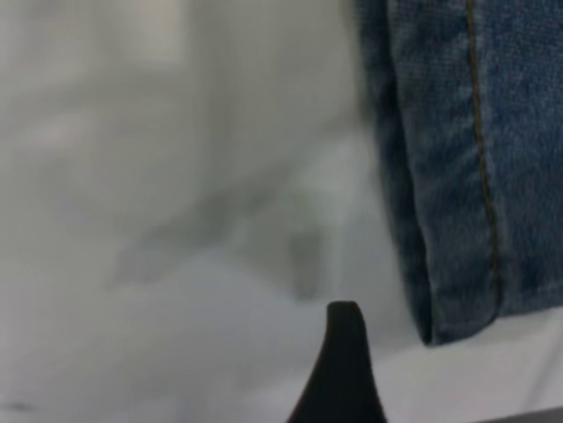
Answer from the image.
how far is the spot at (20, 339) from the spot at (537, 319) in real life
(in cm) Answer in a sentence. A straight line from the spot at (537, 319) to the spot at (20, 339) would be 15.3 cm long.
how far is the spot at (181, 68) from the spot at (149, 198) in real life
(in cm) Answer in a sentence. A straight line from the spot at (149, 198) to the spot at (181, 68) would be 3.4 cm long.
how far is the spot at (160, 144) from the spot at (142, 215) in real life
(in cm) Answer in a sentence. A straight line from the spot at (142, 215) to the spot at (160, 144) would be 2.0 cm long.
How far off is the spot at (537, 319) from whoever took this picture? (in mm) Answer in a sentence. Seen from the camera, the spot at (537, 319) lies at a depth of 171 mm.
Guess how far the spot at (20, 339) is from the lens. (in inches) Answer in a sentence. The spot at (20, 339) appears at a camera distance of 5.9 in.
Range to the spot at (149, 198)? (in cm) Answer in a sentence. From the lens, the spot at (149, 198) is about 13.9 cm away.
